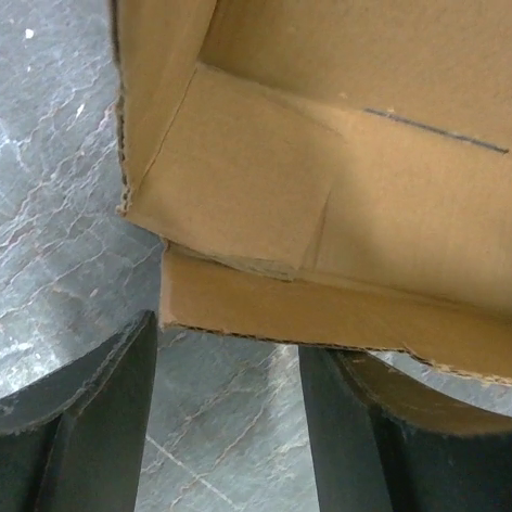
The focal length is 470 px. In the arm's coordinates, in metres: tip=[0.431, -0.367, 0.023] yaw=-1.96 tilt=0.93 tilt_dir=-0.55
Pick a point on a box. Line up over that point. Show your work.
Box: at (360, 136)
Going straight down, the gripper lands at: (225, 320)
Error right in the image ≈ 0.042 m
Error up in the image ≈ 0.058 m
Image right, in the arm's axes = (cos(yaw), sin(yaw)) = (cos(-1.96), sin(-1.96)) = (-0.379, -0.925)
Image up, in the arm's axes = (-sin(yaw), cos(yaw)) = (0.925, -0.379)
Move = error right · image right + error up · image up = 0.042 · (-0.379, -0.925) + 0.058 · (0.925, -0.379) = (0.038, -0.061) m
Goal = tip + move = (0.431, -0.367) + (0.038, -0.061) = (0.469, -0.428) m
Distance to move = √(0.038² + (-0.061)²) = 0.072 m
Lined up before moving (within 0.02 m)? 0.072 ≥ 0.02, so no
